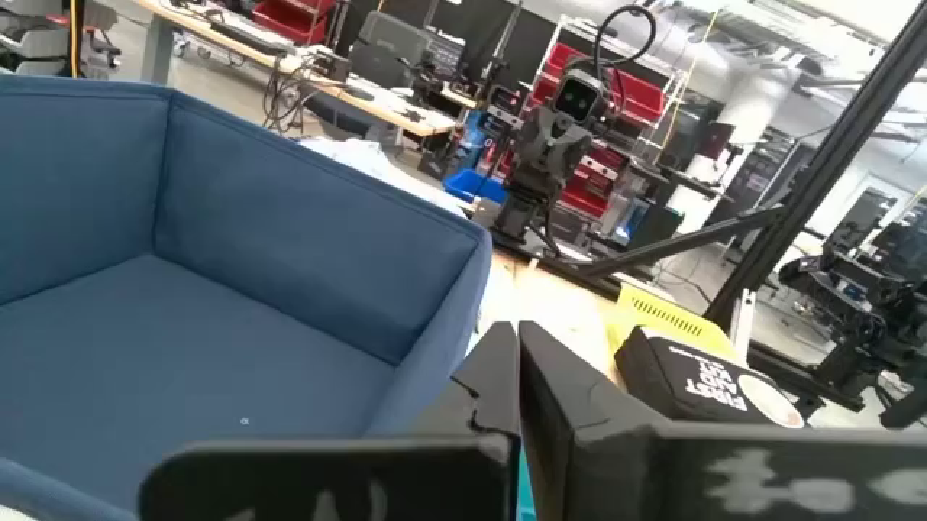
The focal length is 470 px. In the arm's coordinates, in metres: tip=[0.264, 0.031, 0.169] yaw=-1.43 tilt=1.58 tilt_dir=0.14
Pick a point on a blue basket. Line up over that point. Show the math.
Blue basket: at (217, 290)
Going straight down, the gripper lands: below the image
Gap right in the image ≈ -0.162 m
Gap up in the image ≈ 0.244 m
Image right, in the arm's axes = (cos(yaw), sin(yaw)) = (cos(-1.43), sin(-1.43)) = (0.140, -0.990)
Image up, in the arm's axes = (-sin(yaw), cos(yaw)) = (0.990, 0.140)
Move = gap right * image right + gap up * image up = -0.162 * (0.140, -0.990) + 0.244 * (0.990, 0.140) = (0.219, 0.195) m
Target = tip + move = (0.264, 0.031) + (0.219, 0.195) = (0.483, 0.226) m
Length of the move = sqrt(0.219^2 + 0.195^2) = 0.293 m
Lined up to begin with (within 0.02 m)? 0.293 >= 0.02, so no
